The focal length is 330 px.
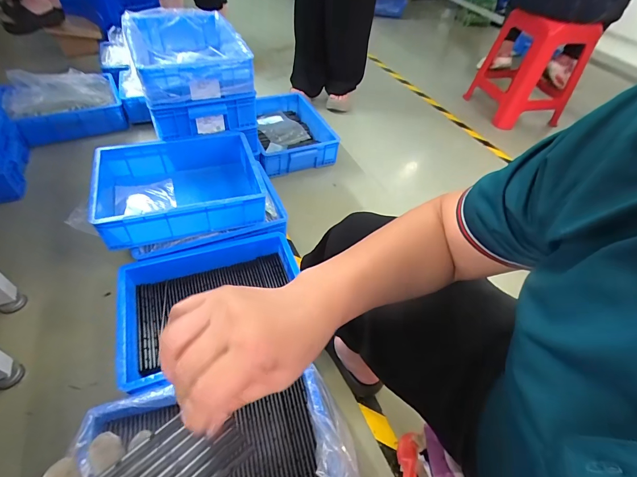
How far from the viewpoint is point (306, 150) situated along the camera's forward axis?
1.25 meters

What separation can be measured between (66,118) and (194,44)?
0.58m

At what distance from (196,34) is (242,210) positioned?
81.8cm

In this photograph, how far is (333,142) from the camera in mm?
1276

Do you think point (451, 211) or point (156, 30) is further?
point (156, 30)

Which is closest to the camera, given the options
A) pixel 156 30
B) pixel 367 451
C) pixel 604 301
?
pixel 604 301

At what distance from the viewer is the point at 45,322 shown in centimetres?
81.5

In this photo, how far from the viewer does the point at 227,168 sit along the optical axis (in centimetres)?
108.2

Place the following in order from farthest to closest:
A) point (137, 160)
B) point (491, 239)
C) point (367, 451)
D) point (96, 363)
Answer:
point (137, 160) → point (96, 363) → point (367, 451) → point (491, 239)

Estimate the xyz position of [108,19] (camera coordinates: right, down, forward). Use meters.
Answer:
(-1.291, -1.347, 2.051)

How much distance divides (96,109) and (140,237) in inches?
32.71

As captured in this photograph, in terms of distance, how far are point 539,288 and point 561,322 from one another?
34mm

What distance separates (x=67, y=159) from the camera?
132.7 centimetres

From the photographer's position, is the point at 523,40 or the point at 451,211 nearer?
the point at 451,211

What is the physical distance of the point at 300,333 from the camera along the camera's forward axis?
23.5 cm

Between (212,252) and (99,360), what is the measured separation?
34.5cm

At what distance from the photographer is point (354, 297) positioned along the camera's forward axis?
0.943 feet

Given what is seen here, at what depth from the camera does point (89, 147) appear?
4.431 feet

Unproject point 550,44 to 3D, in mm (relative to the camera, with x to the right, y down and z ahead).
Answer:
(910, -761, 1308)

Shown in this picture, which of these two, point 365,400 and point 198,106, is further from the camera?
point 198,106

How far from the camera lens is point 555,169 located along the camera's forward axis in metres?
0.23

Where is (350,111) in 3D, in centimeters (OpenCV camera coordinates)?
(16.1, -64.9, 170.5)

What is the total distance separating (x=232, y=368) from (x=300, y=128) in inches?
54.82
